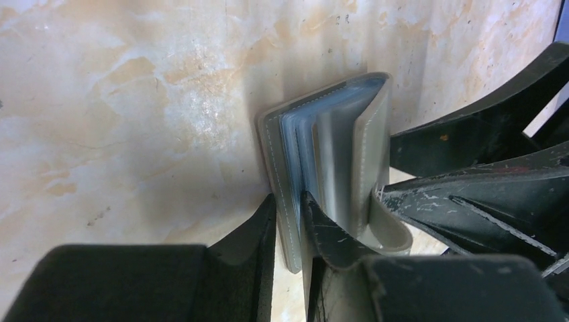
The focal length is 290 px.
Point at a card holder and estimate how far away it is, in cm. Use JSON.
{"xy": [323, 132], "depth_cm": 13.5}
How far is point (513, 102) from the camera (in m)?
0.162
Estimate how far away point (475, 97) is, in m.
0.282
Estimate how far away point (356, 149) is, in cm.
13.4
